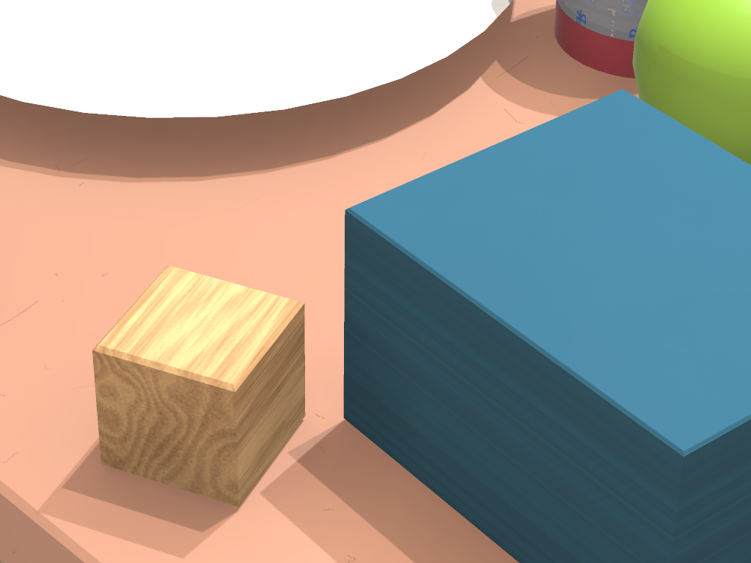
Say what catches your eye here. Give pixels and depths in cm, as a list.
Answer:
- cube (201, 384): 58.4 cm

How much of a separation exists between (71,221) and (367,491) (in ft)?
0.525

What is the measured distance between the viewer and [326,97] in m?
0.737

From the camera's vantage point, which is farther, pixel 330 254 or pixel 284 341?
pixel 330 254

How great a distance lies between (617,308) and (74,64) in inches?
11.55

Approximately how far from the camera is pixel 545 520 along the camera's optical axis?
57.1 centimetres

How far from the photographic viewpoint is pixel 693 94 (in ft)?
2.300

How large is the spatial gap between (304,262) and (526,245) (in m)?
0.133

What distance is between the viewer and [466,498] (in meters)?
0.598

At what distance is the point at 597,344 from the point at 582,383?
1.5cm

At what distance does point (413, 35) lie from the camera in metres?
0.787

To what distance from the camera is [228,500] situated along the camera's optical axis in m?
0.604

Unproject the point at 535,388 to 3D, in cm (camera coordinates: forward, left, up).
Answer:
(55.2, -3.9, -2.7)

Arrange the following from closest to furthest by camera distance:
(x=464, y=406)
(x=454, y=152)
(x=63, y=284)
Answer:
1. (x=464, y=406)
2. (x=63, y=284)
3. (x=454, y=152)

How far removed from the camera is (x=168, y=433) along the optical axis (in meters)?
0.599

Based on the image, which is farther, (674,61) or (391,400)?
(674,61)

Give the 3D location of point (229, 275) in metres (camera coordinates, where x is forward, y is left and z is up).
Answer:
(0.692, 0.045, 0.002)

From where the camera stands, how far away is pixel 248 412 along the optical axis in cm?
59.3
